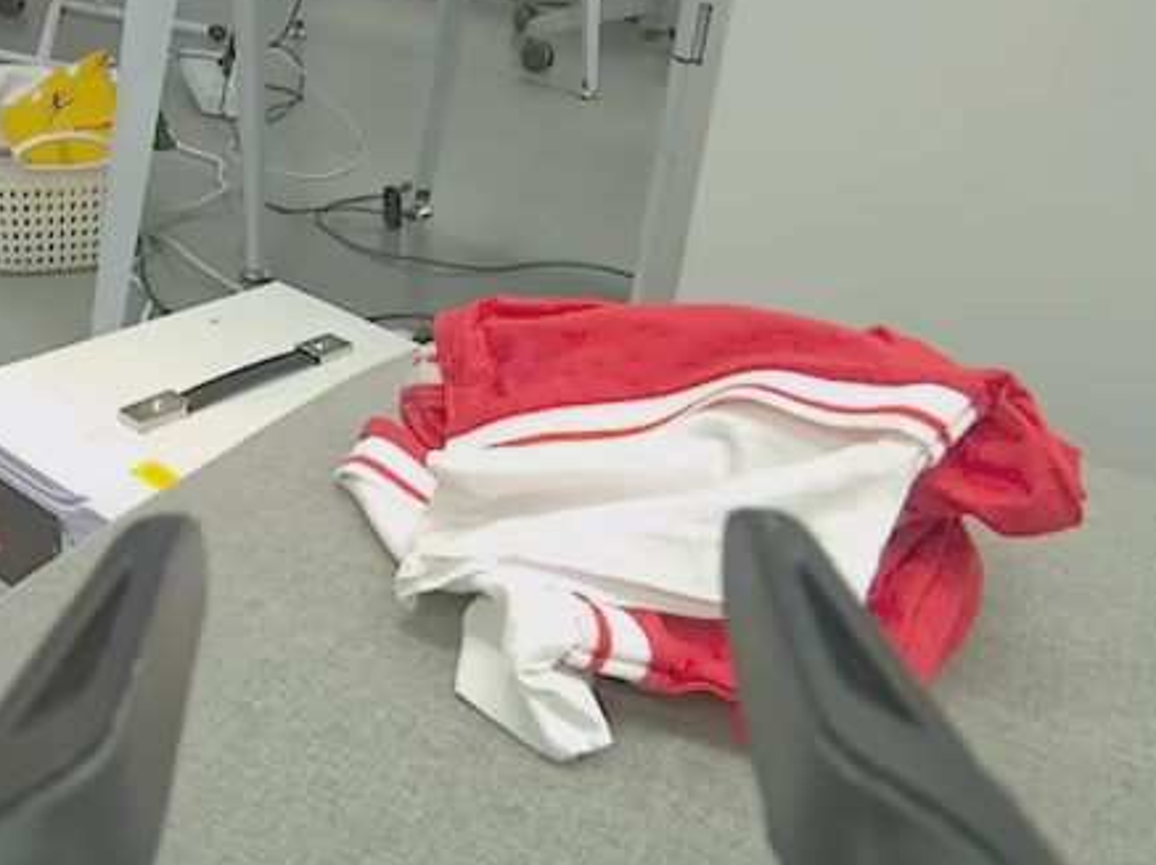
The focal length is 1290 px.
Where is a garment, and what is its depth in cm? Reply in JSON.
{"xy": [607, 421], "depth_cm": 38.1}
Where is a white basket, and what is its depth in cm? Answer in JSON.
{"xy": [30, 210], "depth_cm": 149.5}
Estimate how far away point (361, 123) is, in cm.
219.1
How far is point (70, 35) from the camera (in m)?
2.785
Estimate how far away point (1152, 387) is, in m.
0.692
